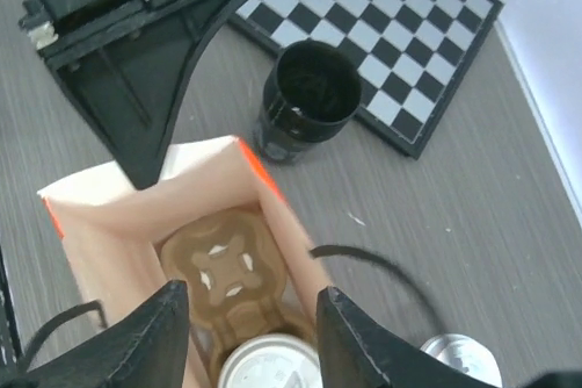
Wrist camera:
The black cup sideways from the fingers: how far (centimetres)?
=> right by 5.6cm
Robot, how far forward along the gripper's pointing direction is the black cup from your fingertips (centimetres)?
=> roughly 36.7cm
